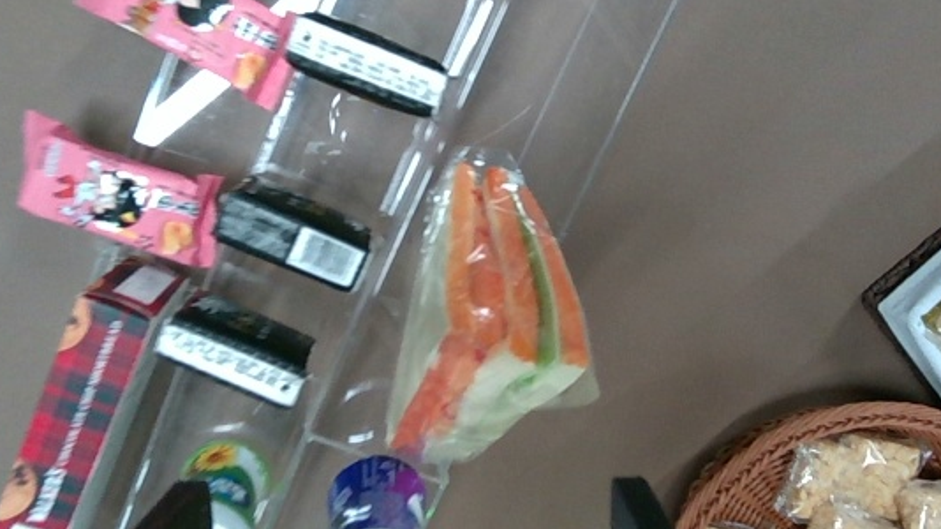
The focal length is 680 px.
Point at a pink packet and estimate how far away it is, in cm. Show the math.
Position in the image: (157, 210)
Opposite edges: (104, 234), (128, 160)
Size in pixels = √((128 − 104)² + (234 − 160)²) = 78 px
Real size ≈ 4.6 cm
Distance from the camera = focal length × real size / size in pixels = 680 × 4.6 / 78 = 40.1 cm
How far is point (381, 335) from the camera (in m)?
0.487
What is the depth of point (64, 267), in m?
0.464
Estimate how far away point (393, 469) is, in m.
0.340
